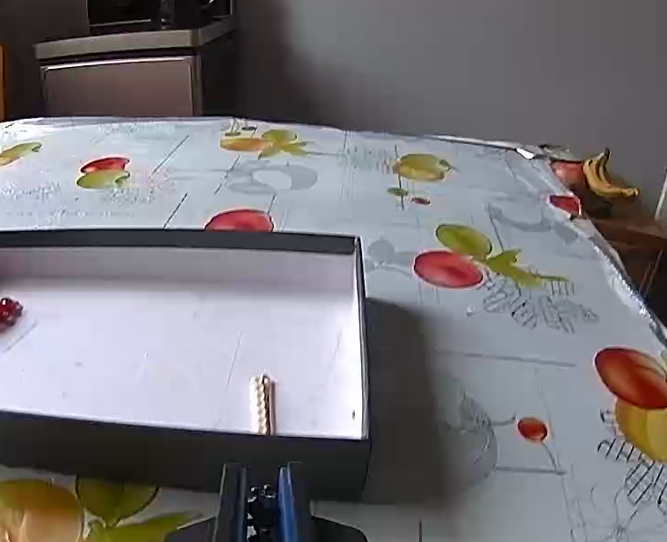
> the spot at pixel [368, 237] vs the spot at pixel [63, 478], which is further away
the spot at pixel [368, 237]
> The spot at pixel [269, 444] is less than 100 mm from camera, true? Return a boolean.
false
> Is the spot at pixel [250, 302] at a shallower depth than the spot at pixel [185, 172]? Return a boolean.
true
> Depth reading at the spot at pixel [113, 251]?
349 mm
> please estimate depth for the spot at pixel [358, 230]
447 mm
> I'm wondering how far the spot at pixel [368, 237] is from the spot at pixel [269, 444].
259 mm
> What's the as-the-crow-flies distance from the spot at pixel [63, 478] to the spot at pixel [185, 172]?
374 mm
